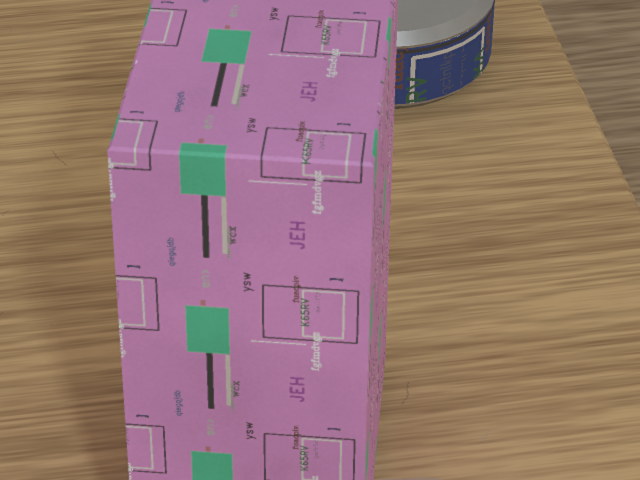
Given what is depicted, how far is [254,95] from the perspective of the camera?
539 millimetres

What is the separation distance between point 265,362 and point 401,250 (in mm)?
193

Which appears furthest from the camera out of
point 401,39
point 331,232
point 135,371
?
point 401,39

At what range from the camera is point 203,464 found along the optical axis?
0.584 metres

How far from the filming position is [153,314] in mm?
552

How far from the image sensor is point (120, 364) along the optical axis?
2.284ft

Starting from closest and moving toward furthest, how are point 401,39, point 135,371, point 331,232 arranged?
point 331,232 < point 135,371 < point 401,39

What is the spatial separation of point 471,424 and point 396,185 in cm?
12.8

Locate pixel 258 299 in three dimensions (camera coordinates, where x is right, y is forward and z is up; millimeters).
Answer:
(-16, 546, -15)

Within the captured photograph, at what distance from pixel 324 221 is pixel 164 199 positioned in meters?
0.040

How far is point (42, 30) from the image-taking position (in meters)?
0.854

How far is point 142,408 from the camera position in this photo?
0.573 m

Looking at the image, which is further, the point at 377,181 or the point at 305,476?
the point at 305,476

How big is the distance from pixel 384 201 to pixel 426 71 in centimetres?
20.7

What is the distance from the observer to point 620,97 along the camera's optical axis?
2339 mm

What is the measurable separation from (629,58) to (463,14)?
163.1cm

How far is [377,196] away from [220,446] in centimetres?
8.5

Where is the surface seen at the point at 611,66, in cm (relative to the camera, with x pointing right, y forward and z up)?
(32.7, 238.7, 19.5)

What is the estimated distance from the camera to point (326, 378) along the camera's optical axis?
560mm

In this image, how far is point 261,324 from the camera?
0.551m

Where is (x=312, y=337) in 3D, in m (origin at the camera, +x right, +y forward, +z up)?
(-0.002, 0.552, -0.025)

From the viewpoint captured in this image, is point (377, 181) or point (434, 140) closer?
point (377, 181)

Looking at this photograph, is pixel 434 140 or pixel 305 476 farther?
pixel 434 140
